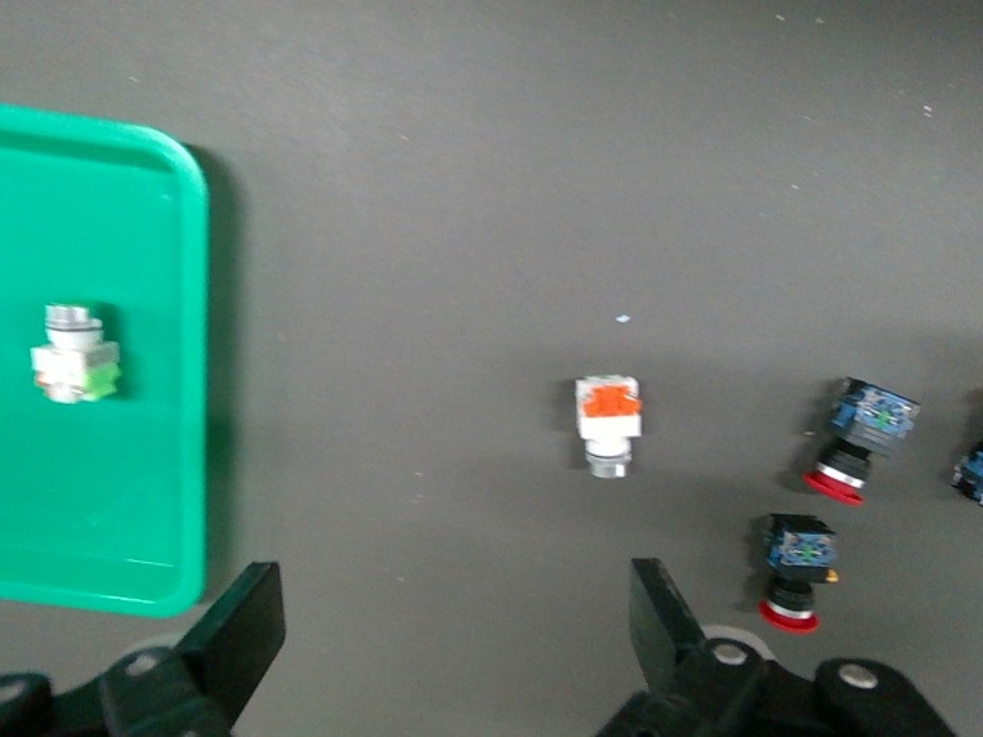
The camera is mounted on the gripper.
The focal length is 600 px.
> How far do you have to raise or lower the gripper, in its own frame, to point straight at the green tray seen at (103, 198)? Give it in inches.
It's 6.1 inches up.
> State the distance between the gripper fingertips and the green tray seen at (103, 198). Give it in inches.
14.3 inches, roughly.
